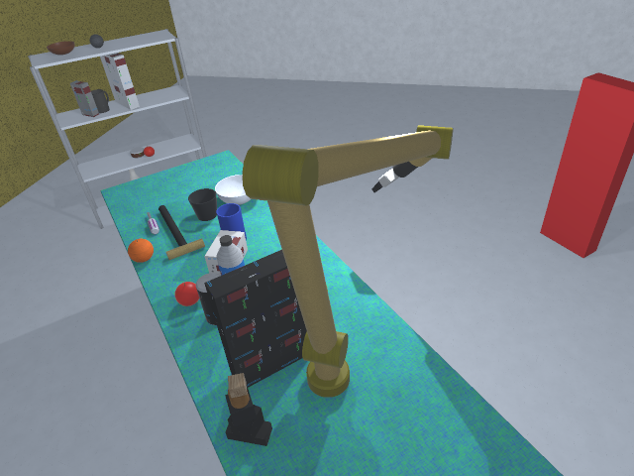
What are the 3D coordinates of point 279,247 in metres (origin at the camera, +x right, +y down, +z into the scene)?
(-0.110, 0.028, 1.395)

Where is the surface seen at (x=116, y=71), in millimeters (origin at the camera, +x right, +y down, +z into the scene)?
(-1064, -880, 2499)

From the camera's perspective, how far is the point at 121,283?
246.4 centimetres

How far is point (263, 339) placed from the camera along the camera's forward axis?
3.172ft

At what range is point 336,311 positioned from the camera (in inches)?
46.36

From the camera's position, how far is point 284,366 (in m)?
1.052

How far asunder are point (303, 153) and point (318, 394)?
1.968 ft

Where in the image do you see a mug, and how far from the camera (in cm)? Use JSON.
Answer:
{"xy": [231, 221], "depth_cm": 135.6}

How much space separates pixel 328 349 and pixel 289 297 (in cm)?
12.8

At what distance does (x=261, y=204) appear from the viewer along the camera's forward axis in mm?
1582

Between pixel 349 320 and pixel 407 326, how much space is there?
0.141 meters

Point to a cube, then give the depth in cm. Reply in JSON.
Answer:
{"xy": [237, 385], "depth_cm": 82.2}

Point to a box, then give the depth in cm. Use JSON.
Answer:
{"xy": [258, 317], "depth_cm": 92.6}

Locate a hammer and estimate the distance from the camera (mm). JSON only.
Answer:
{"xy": [178, 237], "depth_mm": 1426}

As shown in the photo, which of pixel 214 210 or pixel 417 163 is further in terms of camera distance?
pixel 214 210

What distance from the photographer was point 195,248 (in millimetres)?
1398

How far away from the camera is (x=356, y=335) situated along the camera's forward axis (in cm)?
111.4

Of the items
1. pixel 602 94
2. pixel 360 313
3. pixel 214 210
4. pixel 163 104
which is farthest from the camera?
pixel 163 104

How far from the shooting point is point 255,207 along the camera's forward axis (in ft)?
5.152

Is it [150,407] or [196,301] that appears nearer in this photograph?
[196,301]

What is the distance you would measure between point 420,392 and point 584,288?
5.290 feet
